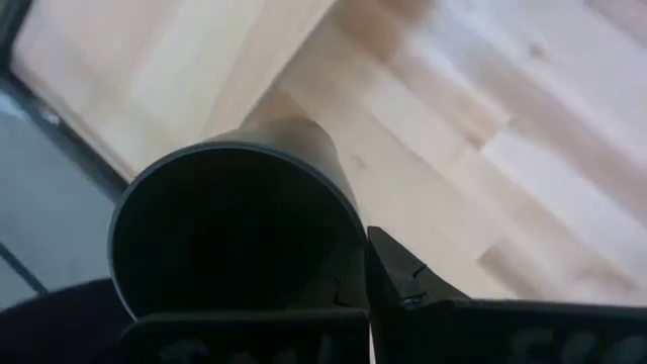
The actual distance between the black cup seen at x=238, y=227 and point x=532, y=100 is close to 0.306 m.
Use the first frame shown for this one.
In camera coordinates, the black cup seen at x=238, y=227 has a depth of 0.159 m.
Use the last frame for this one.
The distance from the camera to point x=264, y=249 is 0.159 m.
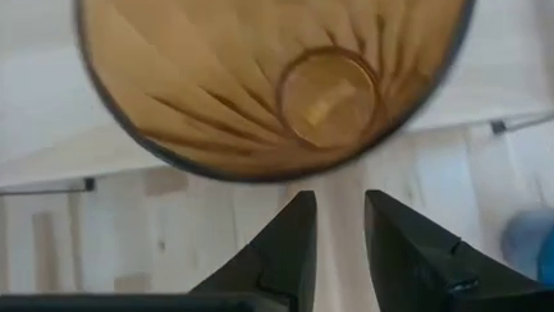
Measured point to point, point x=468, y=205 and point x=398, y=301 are 0.309 m apart.
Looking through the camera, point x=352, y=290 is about 0.372 m away.
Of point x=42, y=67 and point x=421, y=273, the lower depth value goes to point x=421, y=273.
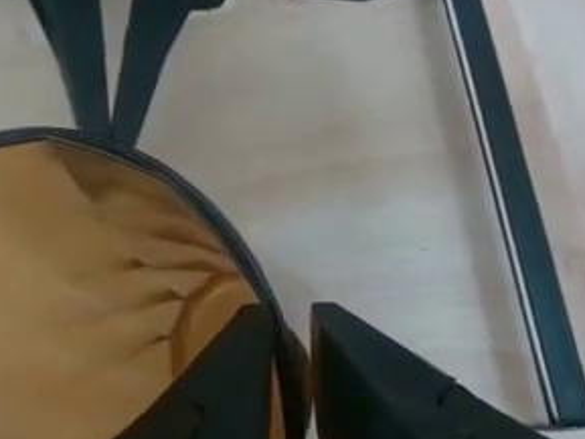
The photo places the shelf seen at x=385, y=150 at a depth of 0.282 m.
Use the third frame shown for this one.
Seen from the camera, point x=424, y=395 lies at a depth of 0.074 m.
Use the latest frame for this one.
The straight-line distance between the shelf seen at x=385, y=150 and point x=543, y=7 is 0.262 m.
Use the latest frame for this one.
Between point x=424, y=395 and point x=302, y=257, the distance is 0.195 m.
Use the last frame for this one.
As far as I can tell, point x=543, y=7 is 0.473 m from the camera.
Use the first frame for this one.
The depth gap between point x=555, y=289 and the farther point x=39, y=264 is 1.334 m.
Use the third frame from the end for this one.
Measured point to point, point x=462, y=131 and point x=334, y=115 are 0.135 m apart.
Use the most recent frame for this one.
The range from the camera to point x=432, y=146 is 0.282 m.
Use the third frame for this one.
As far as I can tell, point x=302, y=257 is 0.268 m from the camera.
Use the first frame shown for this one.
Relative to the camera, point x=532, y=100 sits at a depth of 0.314 m.
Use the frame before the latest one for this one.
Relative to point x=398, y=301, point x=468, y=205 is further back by 0.273 m.
